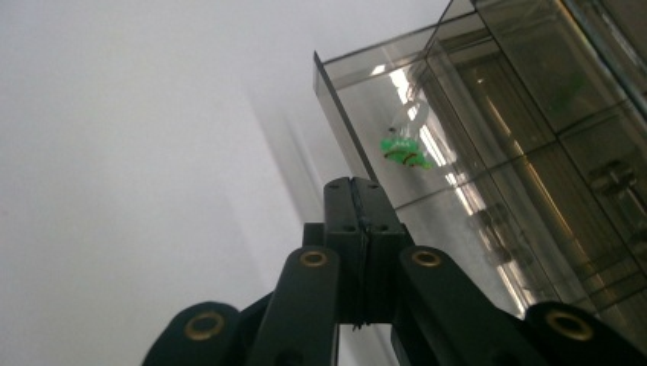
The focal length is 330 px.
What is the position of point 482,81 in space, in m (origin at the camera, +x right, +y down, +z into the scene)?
(0.080, -0.050, 0.165)

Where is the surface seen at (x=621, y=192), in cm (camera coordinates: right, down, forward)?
(10.9, 0.4, 12.0)

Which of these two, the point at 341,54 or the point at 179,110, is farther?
the point at 341,54

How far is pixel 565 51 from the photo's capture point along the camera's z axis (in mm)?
124

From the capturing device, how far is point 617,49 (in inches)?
4.39

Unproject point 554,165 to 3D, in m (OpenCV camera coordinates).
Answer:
(0.100, -0.008, 0.143)

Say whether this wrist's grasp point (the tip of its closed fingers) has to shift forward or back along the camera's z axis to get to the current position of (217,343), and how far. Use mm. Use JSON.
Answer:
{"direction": "back", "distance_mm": 61}

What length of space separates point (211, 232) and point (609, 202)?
0.587ft

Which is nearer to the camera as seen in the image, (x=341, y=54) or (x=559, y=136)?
(x=559, y=136)

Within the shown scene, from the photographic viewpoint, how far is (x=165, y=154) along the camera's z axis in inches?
7.48

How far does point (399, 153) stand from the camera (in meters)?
0.16

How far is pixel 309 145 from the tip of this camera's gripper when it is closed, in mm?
96

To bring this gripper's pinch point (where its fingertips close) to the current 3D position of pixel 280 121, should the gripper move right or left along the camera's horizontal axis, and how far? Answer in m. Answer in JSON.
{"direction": "left", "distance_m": 0.035}

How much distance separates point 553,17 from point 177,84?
0.633 feet

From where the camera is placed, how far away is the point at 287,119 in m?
0.20

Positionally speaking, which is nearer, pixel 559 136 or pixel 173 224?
pixel 559 136

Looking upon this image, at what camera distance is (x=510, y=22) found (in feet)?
0.46

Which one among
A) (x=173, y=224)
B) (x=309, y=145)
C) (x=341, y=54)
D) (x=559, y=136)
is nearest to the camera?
(x=559, y=136)

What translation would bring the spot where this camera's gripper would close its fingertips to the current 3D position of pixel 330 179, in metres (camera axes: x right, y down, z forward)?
(-0.004, -0.009, 0.085)

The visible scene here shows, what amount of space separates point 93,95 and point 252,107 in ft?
0.31

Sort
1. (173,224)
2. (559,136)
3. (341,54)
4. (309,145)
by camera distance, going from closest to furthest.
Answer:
(559,136), (173,224), (309,145), (341,54)

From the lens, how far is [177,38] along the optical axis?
213mm

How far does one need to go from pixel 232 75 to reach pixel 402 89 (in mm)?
111

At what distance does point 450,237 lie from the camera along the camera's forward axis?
0.20m

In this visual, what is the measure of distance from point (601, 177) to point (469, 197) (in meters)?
0.08

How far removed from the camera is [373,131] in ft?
0.69

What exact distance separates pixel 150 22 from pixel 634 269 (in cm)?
28.4
